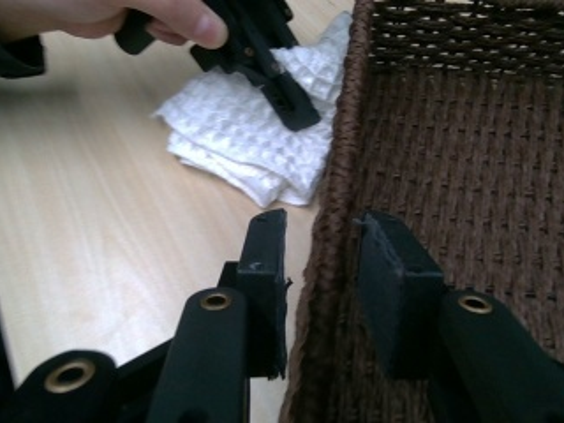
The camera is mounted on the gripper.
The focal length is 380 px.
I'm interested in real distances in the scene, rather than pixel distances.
The spot at pixel (422, 185) lies at a distance from the spot at pixel (483, 134) of about 6.1cm.
From the lens, the spot at pixel (363, 185) is about 23.0cm away.
Looking at the spot at pixel (513, 251) and the spot at pixel (252, 97), the camera sits closer to the spot at pixel (513, 251).
Along the camera's viewing axis, the spot at pixel (483, 134) is 24.5cm out.
From the spot at pixel (363, 185) to the spot at pixel (145, 210) it is 14.3cm.
